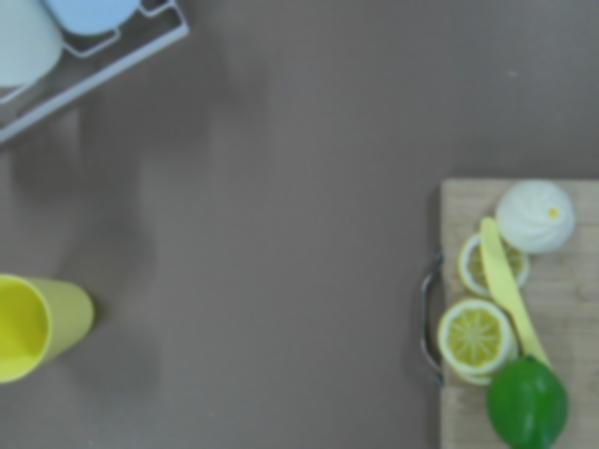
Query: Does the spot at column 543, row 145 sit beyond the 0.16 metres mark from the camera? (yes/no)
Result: Yes
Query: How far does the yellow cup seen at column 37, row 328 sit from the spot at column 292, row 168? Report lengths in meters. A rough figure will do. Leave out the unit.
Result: 0.27
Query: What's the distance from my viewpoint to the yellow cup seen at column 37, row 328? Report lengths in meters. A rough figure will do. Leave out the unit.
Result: 0.39
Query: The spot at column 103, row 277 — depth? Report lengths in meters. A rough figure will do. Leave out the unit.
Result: 0.40
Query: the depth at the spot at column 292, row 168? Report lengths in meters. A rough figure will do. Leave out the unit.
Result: 0.40
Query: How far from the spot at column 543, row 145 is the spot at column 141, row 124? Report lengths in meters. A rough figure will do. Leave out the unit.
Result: 0.37
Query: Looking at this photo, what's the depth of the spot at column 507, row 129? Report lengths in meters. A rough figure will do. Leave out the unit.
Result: 0.39
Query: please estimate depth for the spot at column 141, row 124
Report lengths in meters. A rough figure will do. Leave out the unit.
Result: 0.41
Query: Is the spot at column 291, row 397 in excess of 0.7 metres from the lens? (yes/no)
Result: No
